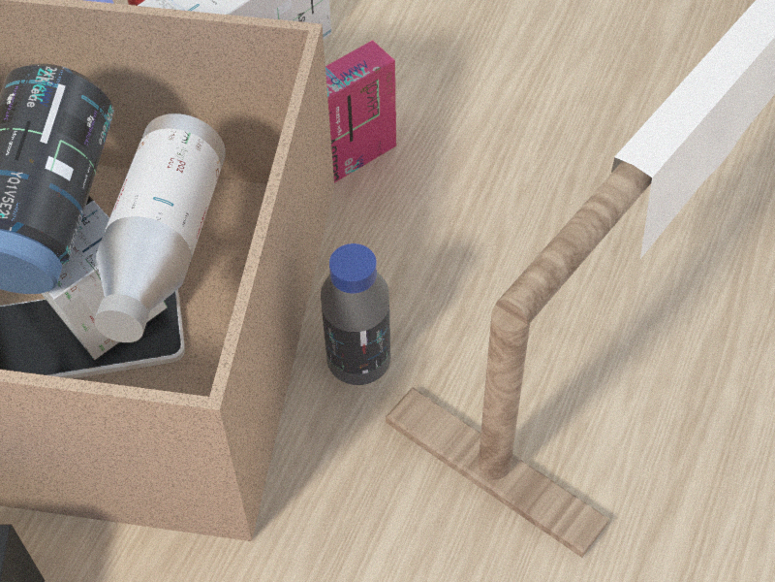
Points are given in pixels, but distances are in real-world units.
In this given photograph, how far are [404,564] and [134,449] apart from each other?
0.193 m

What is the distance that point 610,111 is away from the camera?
1044 mm

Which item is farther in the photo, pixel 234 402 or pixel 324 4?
pixel 324 4

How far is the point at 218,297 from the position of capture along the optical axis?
941 mm

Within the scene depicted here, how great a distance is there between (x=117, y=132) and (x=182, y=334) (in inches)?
6.87

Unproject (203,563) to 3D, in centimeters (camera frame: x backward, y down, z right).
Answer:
(-82.5, 17.4, -11.8)

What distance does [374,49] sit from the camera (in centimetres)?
95.3

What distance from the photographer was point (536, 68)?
1.073 m

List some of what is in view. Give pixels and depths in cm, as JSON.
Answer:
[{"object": "box", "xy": [361, 108], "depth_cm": 96.1}]

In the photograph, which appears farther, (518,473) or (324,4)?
(324,4)

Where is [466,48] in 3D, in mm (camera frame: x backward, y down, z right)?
(-1088, -205, 67)

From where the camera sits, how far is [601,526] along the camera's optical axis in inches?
32.42

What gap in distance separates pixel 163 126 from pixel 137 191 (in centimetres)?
6.2

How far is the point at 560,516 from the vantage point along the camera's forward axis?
82.7 centimetres

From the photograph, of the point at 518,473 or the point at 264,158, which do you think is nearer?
the point at 518,473

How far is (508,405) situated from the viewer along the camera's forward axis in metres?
0.765

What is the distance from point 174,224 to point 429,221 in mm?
242

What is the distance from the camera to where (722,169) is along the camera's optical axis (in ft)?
3.304
